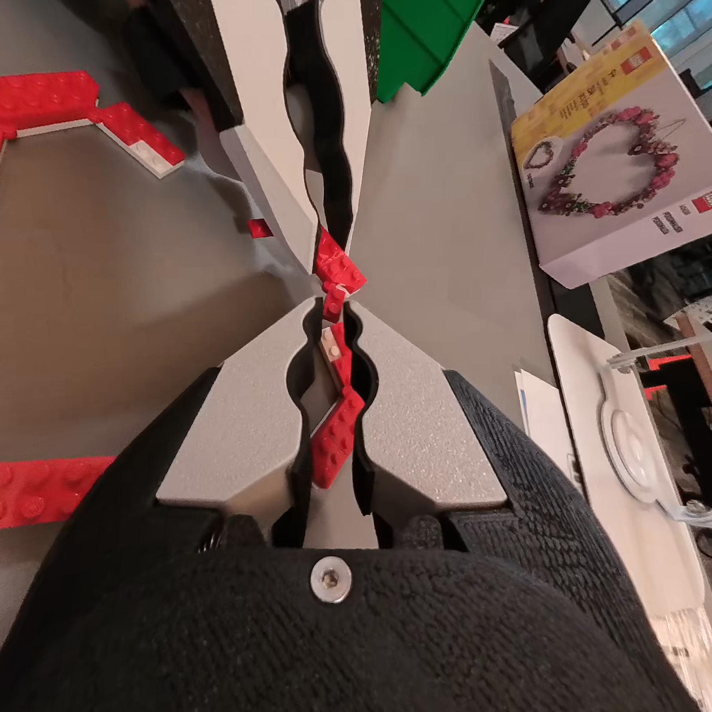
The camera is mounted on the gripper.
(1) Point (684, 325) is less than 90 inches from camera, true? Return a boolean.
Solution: True
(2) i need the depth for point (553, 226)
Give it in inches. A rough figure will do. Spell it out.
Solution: Fourteen inches
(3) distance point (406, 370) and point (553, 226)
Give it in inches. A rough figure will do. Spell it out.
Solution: Fourteen inches
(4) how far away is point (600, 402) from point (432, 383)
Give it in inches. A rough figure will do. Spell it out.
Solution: Twelve inches
